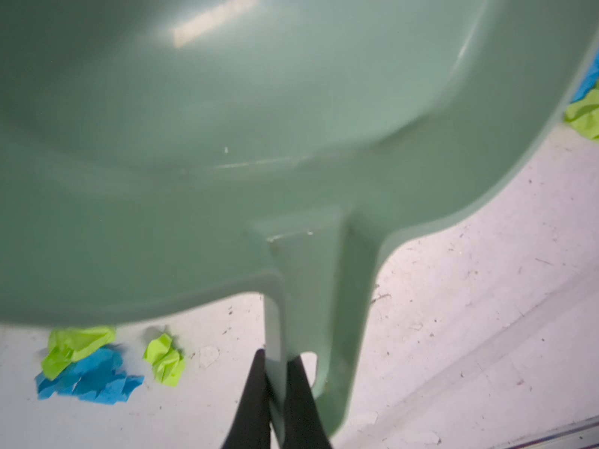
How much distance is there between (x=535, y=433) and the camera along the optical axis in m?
0.214

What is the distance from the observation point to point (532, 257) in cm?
15.1

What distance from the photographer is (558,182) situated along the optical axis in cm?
13.6

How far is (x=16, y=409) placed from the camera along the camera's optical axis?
0.490 feet

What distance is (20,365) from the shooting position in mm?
137

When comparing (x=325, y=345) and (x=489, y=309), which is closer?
(x=325, y=345)

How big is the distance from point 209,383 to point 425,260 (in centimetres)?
14.8

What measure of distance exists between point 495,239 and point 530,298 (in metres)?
0.050

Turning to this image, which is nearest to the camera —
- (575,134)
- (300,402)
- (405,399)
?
(300,402)

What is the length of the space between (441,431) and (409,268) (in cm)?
14.3

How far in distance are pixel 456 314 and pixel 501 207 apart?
0.063 m

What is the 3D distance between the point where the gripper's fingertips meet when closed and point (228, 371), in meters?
0.081

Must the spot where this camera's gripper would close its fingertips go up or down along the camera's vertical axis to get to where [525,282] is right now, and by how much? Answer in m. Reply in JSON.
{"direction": "up", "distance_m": 0.019}

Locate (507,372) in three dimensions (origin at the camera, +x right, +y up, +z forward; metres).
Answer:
(0.139, -0.093, 0.184)

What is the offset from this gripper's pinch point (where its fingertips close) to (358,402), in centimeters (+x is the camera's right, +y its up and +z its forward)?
(4.9, -6.4, 8.5)

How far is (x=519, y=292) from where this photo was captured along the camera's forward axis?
159 millimetres

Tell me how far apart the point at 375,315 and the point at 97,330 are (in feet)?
0.502

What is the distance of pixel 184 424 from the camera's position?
0.170 metres

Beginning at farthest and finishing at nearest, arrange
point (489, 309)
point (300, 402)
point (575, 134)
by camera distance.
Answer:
point (489, 309), point (575, 134), point (300, 402)

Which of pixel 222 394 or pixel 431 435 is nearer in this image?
pixel 222 394

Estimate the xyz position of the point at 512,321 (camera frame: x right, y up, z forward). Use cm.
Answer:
(12.9, -5.6, 16.8)

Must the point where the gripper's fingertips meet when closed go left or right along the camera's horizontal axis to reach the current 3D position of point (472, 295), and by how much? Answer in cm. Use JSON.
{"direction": "right", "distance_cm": 10.9}

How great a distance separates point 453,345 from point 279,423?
0.463 feet

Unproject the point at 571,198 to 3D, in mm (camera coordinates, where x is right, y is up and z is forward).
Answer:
(137, 12, 140)

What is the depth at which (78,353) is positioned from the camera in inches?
4.55

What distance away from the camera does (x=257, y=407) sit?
0.067 metres

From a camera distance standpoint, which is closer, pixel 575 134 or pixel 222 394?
pixel 575 134
